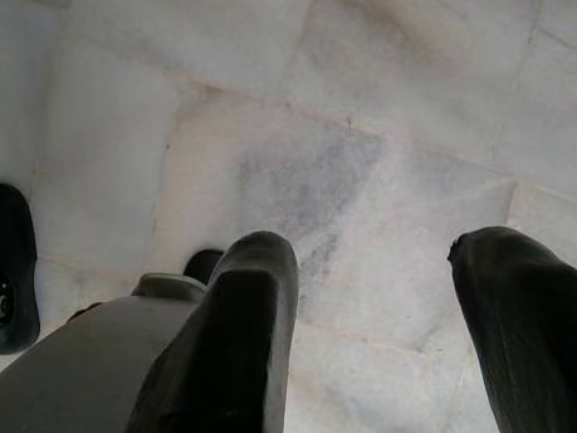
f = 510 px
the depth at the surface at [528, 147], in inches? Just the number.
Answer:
25.4
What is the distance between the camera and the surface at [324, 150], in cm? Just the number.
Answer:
63.4
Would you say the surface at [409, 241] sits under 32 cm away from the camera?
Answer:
No
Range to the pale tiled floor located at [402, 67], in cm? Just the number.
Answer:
63.5
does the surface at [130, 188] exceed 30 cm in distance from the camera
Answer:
Yes
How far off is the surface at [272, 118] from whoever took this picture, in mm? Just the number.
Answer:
629
